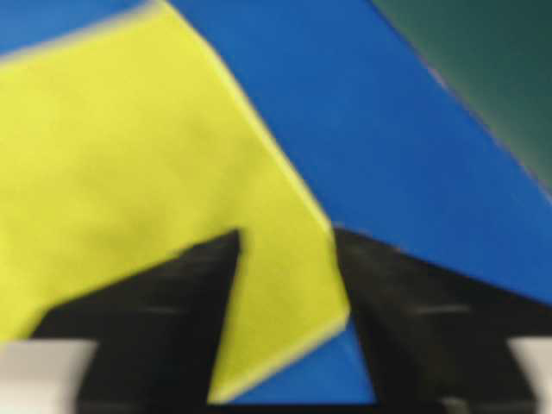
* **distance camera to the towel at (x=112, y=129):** 0.381 m
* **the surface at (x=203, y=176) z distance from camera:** 0.364 m
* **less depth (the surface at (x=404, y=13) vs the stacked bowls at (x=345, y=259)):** stacked bowls not found
